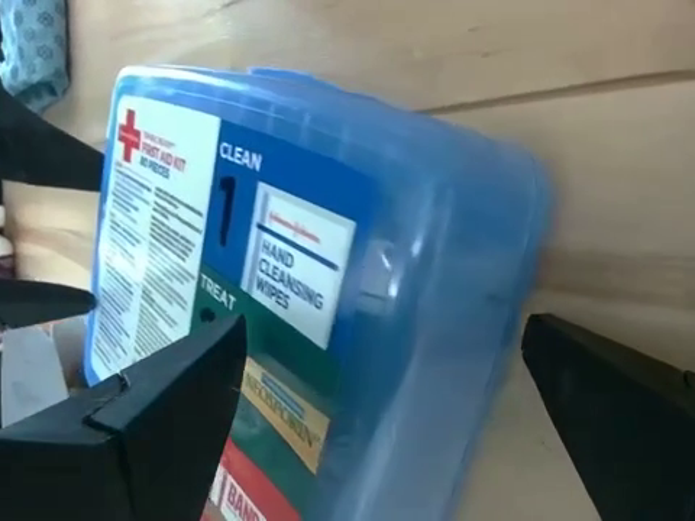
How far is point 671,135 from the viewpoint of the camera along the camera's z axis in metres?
0.080

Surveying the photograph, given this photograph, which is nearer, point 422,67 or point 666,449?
point 666,449

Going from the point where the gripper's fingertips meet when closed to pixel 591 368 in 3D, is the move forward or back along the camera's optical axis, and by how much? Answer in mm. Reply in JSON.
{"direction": "back", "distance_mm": 26}

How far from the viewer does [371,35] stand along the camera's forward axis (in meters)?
0.125

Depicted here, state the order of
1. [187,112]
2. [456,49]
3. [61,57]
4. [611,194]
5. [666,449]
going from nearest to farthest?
[666,449] < [611,194] < [456,49] < [187,112] < [61,57]

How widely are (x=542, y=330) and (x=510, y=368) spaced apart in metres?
0.011

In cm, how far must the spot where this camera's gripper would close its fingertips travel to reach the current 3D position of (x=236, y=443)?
5.1

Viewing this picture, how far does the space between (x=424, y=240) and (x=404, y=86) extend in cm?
5.5

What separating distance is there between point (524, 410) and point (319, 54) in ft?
0.365

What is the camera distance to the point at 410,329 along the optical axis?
0.085 m

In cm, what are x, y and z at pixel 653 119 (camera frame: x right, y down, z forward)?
(5.4, -2.5, 8.2)

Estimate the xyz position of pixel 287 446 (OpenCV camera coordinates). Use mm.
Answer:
(-14, 42, 106)

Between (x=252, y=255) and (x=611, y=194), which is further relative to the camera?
(x=252, y=255)

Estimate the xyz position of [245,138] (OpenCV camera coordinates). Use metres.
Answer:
(-0.024, -0.029, 0.112)

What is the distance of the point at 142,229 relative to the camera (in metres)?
0.151

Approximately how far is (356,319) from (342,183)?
26 millimetres

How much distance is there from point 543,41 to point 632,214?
0.040m

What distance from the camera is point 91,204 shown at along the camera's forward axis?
0.864 feet

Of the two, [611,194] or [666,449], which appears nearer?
[666,449]

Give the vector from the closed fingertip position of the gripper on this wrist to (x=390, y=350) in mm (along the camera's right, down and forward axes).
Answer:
(-5, -2, -22)

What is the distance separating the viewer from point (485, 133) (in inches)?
4.09

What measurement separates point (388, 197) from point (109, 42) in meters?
0.232

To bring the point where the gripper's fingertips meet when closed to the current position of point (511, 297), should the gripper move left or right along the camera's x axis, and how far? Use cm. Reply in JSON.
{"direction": "right", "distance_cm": 2.2}

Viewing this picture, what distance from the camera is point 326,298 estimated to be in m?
0.096

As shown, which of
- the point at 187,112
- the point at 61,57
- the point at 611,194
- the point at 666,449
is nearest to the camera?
the point at 666,449

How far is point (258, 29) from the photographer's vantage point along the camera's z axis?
0.158 metres

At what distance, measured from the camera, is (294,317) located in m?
0.102
